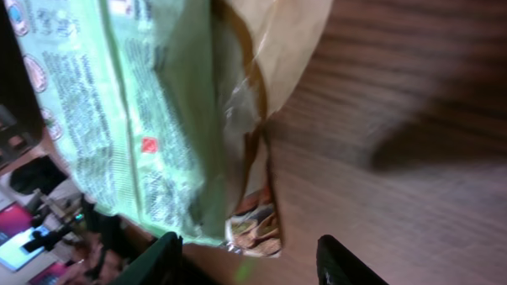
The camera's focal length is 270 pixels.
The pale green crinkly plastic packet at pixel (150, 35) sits 2.9 inches from the gripper's fingertips.
